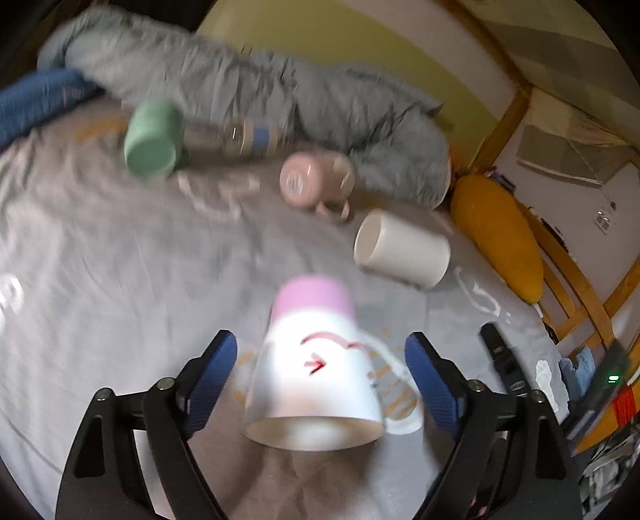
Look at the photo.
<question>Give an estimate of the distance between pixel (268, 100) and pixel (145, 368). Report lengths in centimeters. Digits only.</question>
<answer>60.0</answer>
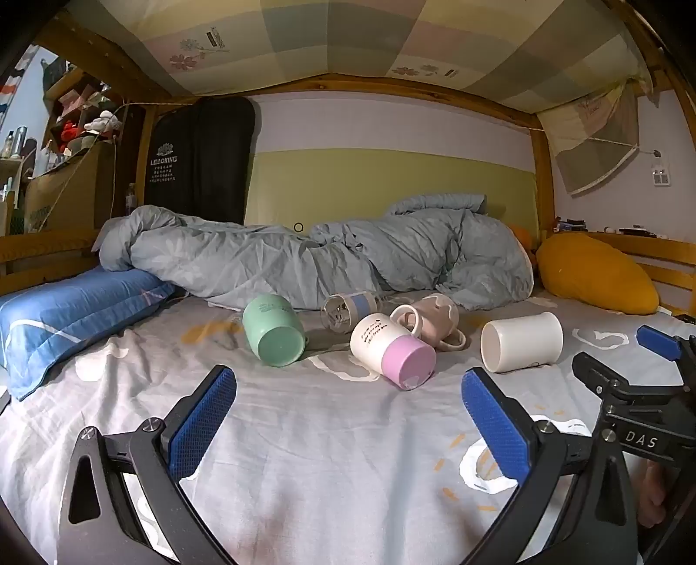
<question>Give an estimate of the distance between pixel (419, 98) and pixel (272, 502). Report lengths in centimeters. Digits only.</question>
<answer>137.0</answer>
